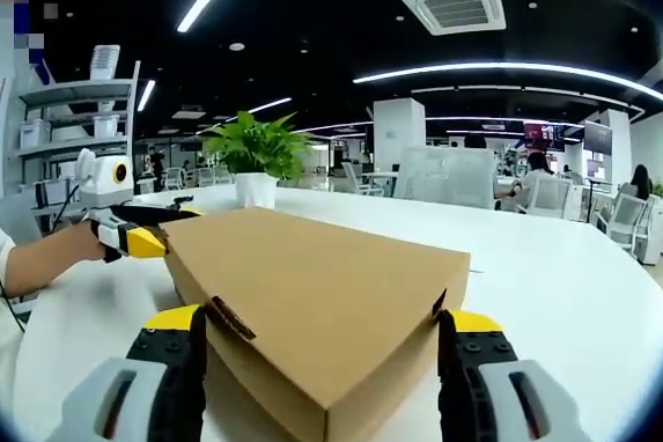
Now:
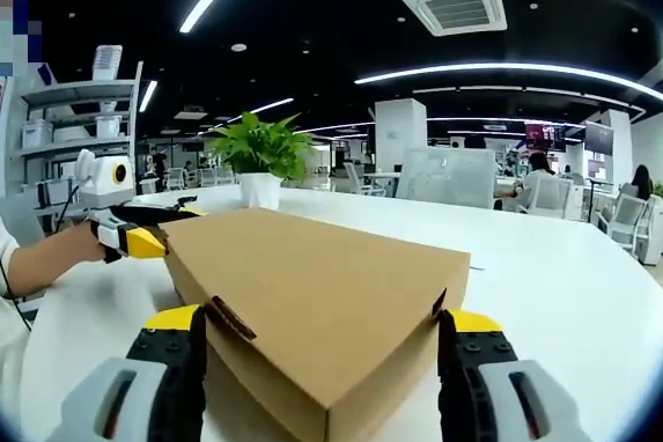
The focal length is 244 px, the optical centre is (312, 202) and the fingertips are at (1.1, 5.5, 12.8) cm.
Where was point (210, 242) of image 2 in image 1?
[208, 242]
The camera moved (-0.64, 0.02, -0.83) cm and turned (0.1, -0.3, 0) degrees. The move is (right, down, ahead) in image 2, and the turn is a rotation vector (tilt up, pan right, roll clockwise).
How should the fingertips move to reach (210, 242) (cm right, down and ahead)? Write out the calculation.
Same point in image 1: (208, 242)
Lens distortion: too large to triangulate
Depth ≈ 19.8 cm
Right of the camera ≈ -9.0 cm
Down from the camera ≈ 3.5 cm
From the fingertips = (right, down, depth) - fingertips = (-9.0, 3.5, 19.8) - (1.1, 5.5, 12.8) = (-10.1, -2.0, 7.0) cm
Would the fingertips close on that exact spot? no
